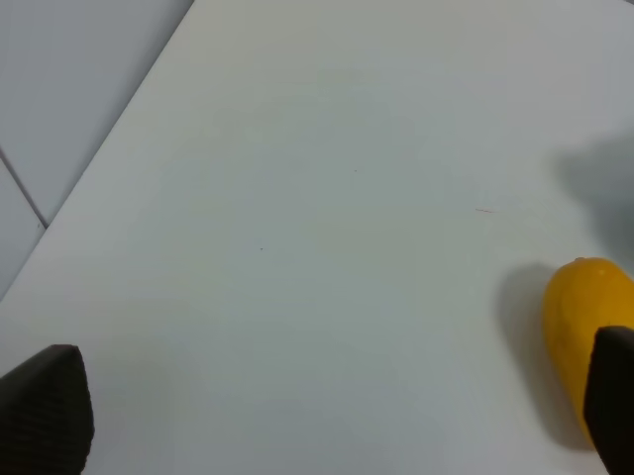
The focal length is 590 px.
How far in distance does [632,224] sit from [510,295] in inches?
4.79

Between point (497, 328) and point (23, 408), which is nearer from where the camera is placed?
point (23, 408)

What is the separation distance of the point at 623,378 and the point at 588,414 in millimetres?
18

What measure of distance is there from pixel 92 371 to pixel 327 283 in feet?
0.54

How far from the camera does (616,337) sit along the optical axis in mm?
115

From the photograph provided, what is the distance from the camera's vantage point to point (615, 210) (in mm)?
463

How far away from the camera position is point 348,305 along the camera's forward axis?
411 mm

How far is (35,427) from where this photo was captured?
0.10 meters

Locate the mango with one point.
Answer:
(573, 332)

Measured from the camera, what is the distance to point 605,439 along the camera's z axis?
11.5cm

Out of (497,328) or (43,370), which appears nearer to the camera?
(43,370)

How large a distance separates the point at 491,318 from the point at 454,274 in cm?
4.0

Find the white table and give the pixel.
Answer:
[327, 198]

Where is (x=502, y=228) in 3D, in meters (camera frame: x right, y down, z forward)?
(0.141, -0.010, 0.450)

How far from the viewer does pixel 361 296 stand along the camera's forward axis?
41.5 cm

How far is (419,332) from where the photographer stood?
0.40 metres

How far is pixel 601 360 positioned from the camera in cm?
11.6

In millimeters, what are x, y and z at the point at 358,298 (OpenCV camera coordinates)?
(30, 40, 414)
